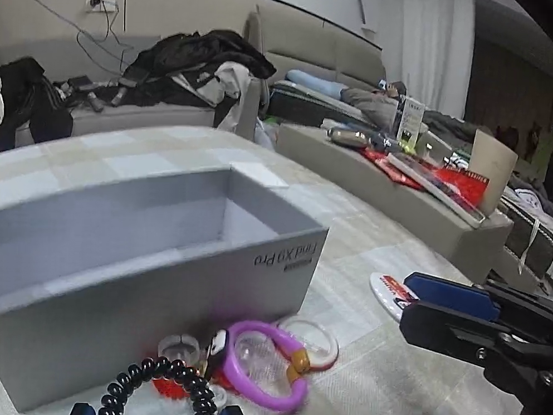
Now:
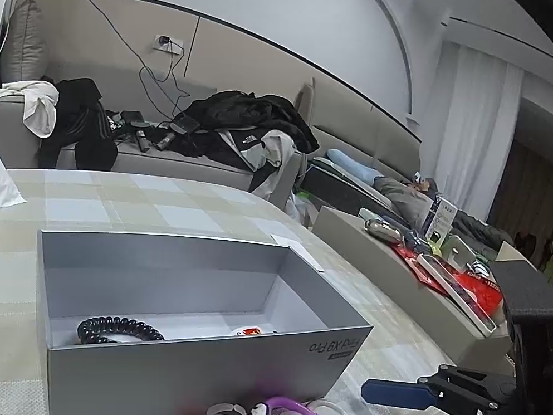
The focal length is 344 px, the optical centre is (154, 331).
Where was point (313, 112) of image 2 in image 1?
[264, 39]
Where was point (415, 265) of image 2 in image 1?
[386, 165]
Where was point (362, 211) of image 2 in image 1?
[325, 122]
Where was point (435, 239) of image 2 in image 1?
[406, 138]
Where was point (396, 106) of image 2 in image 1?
[348, 18]
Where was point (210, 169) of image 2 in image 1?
[168, 114]
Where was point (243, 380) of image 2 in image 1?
[195, 308]
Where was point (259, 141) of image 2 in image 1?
[213, 76]
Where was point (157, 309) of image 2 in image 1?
[109, 259]
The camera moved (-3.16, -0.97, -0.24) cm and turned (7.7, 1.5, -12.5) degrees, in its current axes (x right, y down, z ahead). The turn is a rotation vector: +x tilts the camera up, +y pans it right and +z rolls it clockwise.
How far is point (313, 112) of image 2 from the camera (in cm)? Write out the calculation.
Match in image 1: (264, 39)
Lens distortion: too large to triangulate
Depth by eye ≈ 178.0 cm
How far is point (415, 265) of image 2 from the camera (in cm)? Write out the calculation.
Match in image 1: (386, 165)
Lens distortion: too large to triangulate
Depth by eye ≈ 38.5 cm
